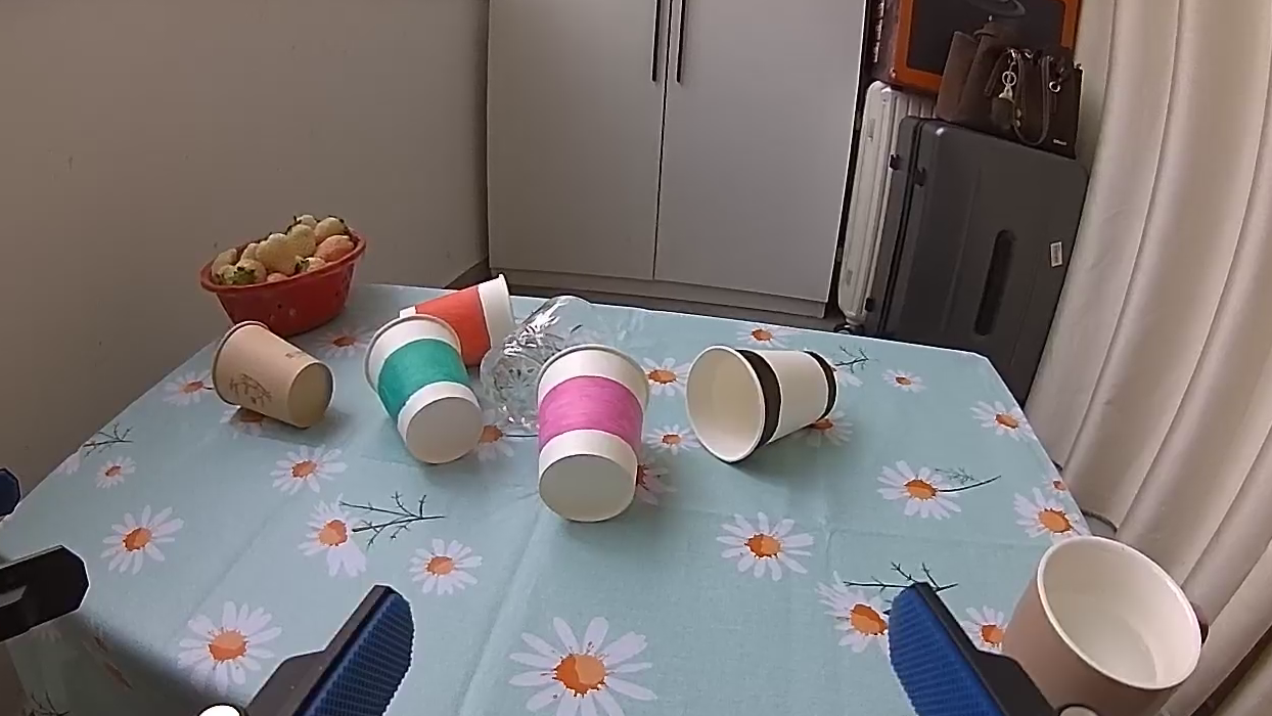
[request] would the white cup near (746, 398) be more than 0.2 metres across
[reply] No
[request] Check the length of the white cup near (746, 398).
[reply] ~0.107 metres
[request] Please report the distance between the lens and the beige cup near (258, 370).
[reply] ~0.403 metres
